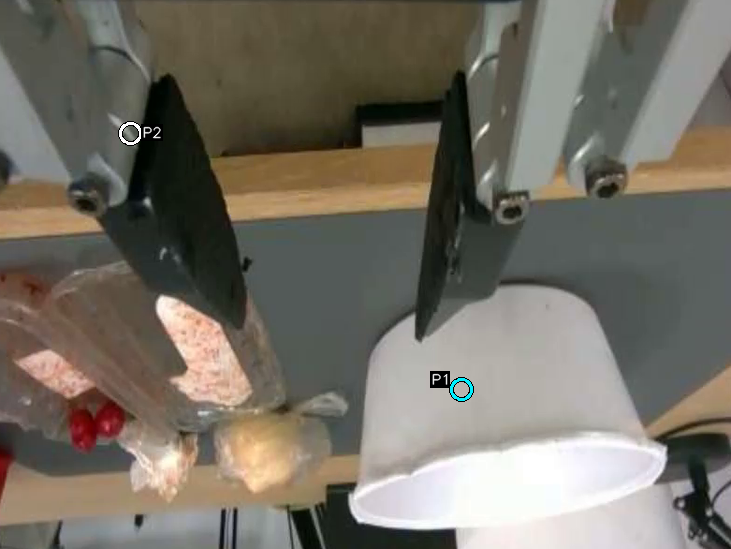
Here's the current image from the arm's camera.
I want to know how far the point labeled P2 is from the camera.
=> 84 mm.
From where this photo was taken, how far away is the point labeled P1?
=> 275 mm.
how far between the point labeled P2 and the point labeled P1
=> 229 mm.
